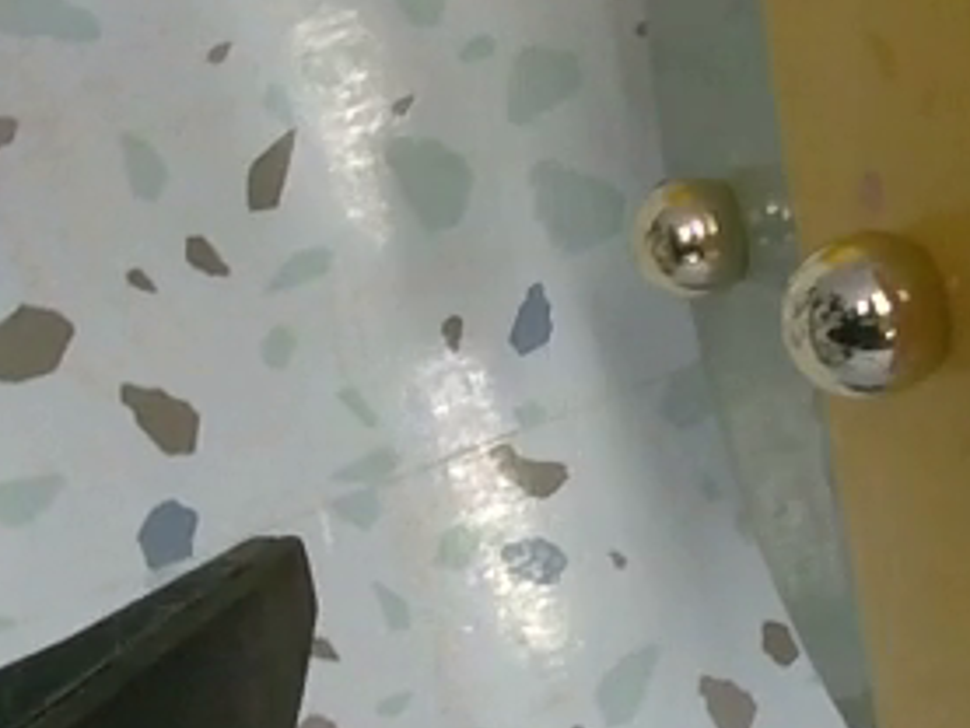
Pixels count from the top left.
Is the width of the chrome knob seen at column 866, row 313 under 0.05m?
Yep
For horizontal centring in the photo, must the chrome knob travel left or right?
Left
